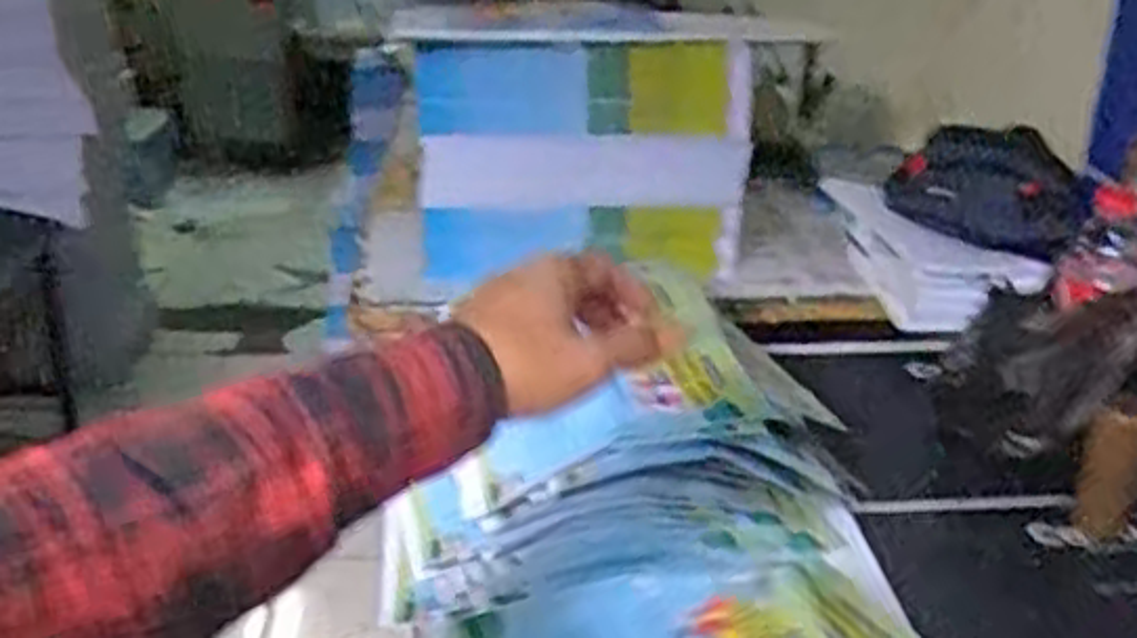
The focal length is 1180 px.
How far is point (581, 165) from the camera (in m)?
1.246
